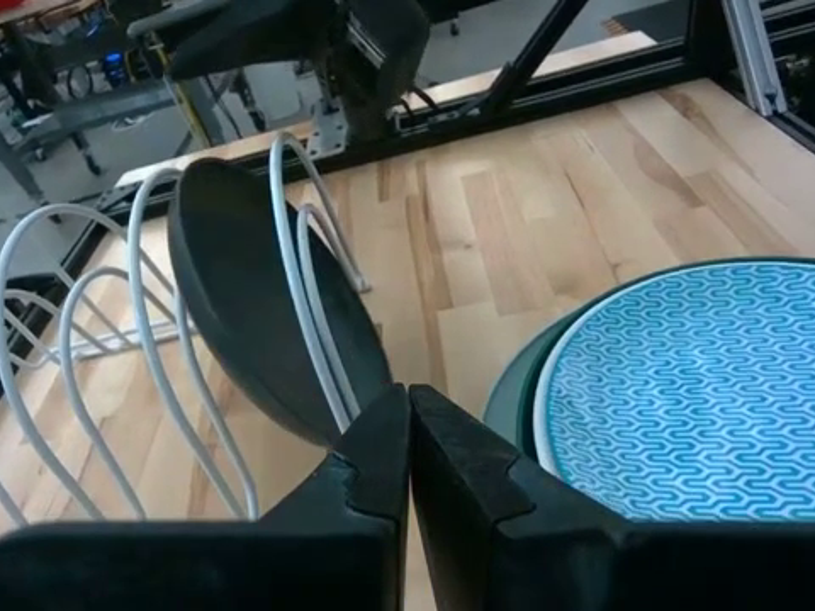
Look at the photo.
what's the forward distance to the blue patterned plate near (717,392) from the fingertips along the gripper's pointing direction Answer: Around 15cm forward.
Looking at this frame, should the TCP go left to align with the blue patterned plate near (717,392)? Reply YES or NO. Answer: NO
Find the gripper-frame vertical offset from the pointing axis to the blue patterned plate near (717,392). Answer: Move the gripper 8cm down.
